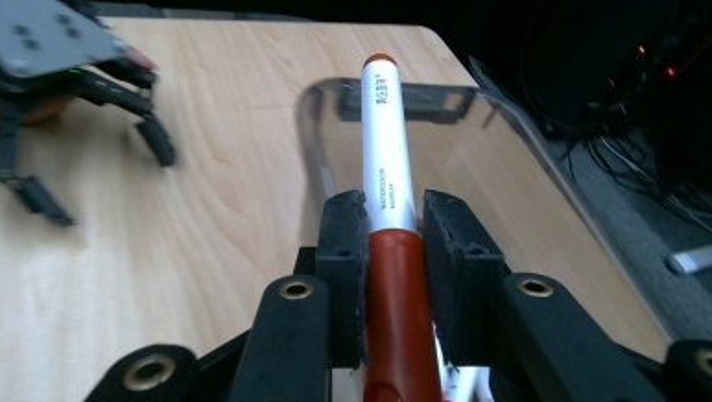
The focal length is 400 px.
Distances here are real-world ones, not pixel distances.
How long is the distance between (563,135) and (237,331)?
169.0 cm

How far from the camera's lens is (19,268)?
0.837 feet

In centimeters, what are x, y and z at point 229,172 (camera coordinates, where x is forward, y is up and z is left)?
(34.3, 2.4, 10.8)

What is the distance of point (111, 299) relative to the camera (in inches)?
10.18

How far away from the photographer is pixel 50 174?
0.299 metres

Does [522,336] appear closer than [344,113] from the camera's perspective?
Yes

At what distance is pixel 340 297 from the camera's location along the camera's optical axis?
75 millimetres

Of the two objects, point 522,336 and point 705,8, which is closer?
point 522,336

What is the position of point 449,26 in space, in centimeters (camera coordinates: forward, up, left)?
(151.6, 66.6, -35.7)

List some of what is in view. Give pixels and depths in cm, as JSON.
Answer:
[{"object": "red marker", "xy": [388, 214], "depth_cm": 10.6}]

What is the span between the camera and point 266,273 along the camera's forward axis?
297 mm

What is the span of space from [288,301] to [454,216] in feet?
0.138

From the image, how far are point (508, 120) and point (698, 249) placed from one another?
5.371ft

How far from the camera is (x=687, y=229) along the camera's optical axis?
1545mm

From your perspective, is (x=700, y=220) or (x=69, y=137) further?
(x=700, y=220)

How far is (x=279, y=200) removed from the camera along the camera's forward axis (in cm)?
33.9

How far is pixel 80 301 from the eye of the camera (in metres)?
0.253

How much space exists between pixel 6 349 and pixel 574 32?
1.615 m
